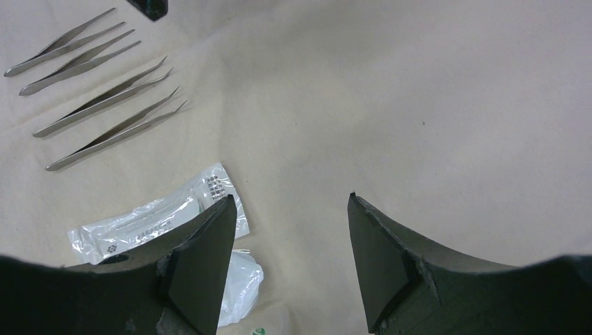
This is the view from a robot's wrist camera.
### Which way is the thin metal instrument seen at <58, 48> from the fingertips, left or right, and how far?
left by 19.1 cm

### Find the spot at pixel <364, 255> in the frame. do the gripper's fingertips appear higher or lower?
higher

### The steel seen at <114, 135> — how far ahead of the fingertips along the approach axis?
8.8 cm

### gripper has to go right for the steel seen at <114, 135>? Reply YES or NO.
NO

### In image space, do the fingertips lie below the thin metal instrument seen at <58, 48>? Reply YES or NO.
YES

